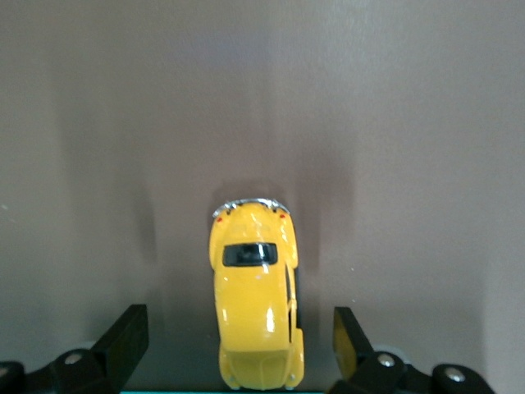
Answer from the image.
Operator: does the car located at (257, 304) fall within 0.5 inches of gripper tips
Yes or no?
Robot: no
